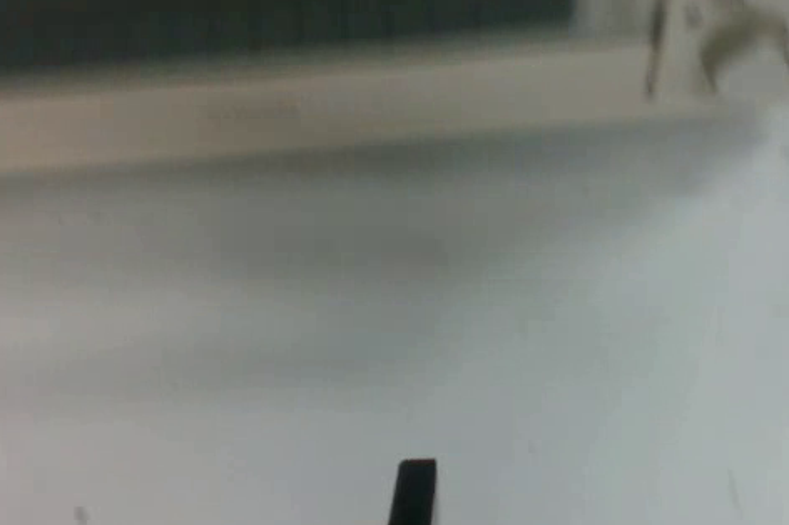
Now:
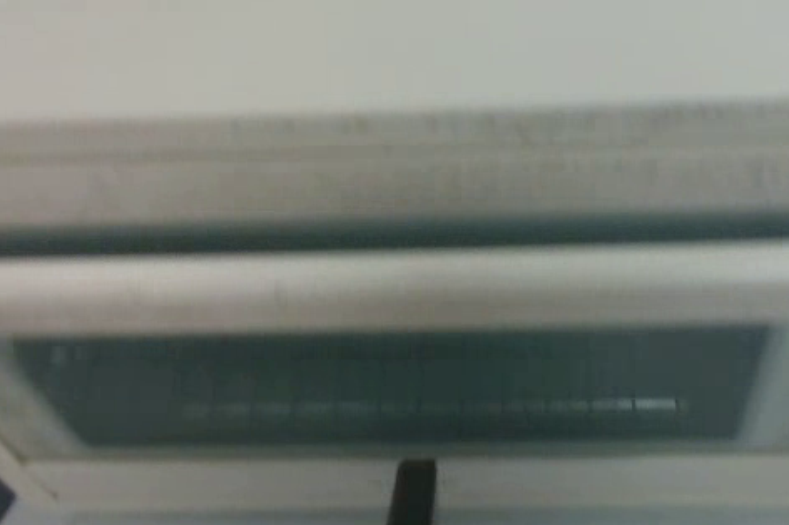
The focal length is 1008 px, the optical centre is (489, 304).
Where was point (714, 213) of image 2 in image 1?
out of view
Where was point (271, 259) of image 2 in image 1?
out of view
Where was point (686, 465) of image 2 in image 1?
[528, 72]
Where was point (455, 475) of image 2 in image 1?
[296, 109]
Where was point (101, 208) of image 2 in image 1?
out of view
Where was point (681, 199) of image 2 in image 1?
out of view
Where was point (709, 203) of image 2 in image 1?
out of view
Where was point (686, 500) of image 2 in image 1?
[535, 120]
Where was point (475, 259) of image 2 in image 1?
out of view
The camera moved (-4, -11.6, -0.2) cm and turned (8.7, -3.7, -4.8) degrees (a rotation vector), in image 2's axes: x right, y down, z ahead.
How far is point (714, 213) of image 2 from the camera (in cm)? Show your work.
In image 1: out of view, so can't triangulate
Depth by eye ≈ 33.3 cm
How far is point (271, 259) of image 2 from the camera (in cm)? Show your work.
In image 1: out of view, so can't triangulate
Depth by eye ≈ 30.4 cm
